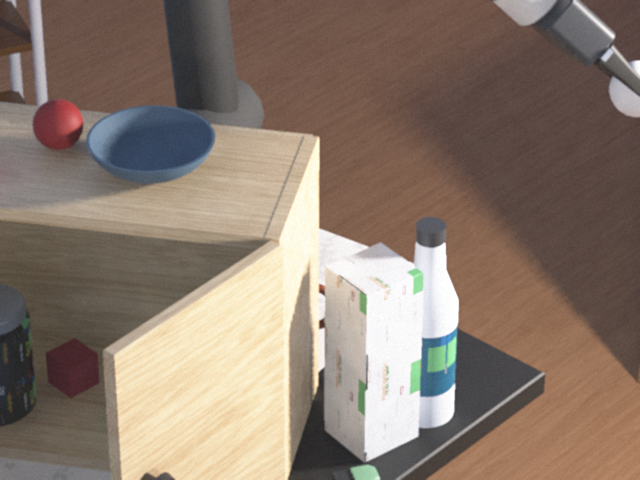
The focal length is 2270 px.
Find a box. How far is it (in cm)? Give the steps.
Pixel: (372, 351)
Edge pixels: (372, 458), (374, 245)
Apparent size = √((374 − 372)² + (458 − 245)²) = 213 px
True size ≈ 22.1 cm
Depth = focal length × true size ÷ apparent size = 2270 × 22.1 ÷ 213 = 235.5 cm
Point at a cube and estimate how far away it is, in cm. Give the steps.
Pixel: (72, 367)
Edge pixels: (61, 345), (85, 390)
Apparent size = √((85 − 61)² + (390 − 345)²) = 51 px
True size ≈ 5.3 cm
Depth = focal length × true size ÷ apparent size = 2270 × 5.3 ÷ 51 = 235.9 cm
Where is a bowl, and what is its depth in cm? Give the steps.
Pixel: (150, 143)
Edge pixels: (87, 144), (213, 144)
Apparent size = 213 − 87 = 126 px
True size ≈ 12.0 cm
Depth = focal length × true size ÷ apparent size = 2270 × 12.0 ÷ 126 = 216.2 cm
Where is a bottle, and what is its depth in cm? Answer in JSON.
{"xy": [436, 325], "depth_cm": 227.4}
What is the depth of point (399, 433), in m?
2.311
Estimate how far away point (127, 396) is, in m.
1.975
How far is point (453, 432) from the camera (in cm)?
233.9
